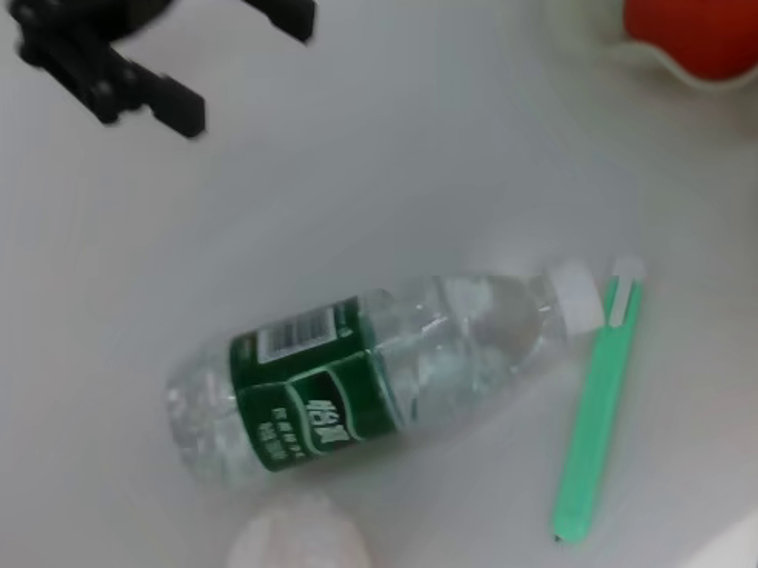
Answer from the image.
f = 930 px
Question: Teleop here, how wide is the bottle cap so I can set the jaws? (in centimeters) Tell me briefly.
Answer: Approximately 1.8 cm.

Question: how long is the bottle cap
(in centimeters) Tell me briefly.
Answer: Roughly 3.4 cm.

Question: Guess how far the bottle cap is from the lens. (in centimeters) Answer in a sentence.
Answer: The camera is 42.3 cm from the bottle cap.

